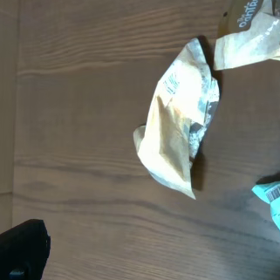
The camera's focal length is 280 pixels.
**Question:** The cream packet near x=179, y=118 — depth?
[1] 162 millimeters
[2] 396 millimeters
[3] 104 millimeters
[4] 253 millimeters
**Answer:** [2]

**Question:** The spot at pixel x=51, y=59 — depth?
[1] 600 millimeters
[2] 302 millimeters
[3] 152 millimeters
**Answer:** [1]

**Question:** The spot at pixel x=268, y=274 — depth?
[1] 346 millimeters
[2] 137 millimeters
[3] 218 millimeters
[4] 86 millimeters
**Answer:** [1]

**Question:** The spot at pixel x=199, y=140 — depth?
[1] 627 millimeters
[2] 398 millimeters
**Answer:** [2]

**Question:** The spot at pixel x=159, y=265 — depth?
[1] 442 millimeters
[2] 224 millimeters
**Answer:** [1]

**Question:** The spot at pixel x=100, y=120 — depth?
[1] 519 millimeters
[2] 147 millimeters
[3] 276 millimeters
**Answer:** [1]

